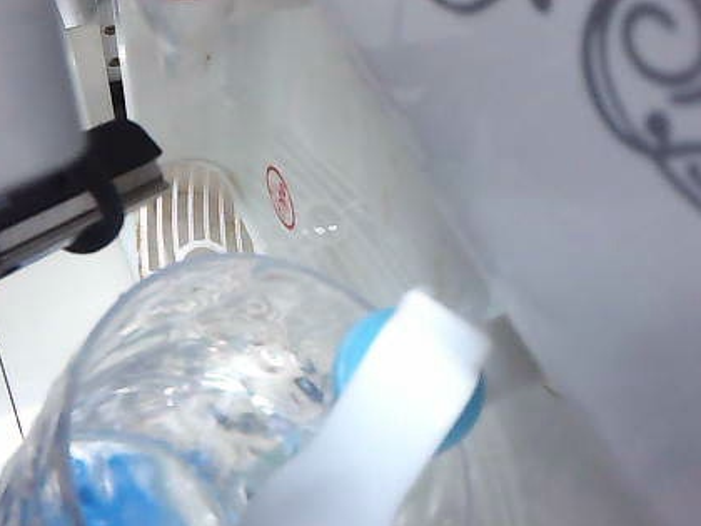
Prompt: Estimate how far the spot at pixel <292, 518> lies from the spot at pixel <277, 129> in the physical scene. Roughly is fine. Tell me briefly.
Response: Close to 0.21 meters.

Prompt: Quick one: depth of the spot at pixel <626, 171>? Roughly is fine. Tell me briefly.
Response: Maybe 0.07 meters.

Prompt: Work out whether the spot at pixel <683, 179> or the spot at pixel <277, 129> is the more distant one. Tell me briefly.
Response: Probably the spot at pixel <277, 129>.

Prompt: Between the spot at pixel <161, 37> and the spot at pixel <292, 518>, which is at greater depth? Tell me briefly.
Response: The spot at pixel <161, 37>, by depth.

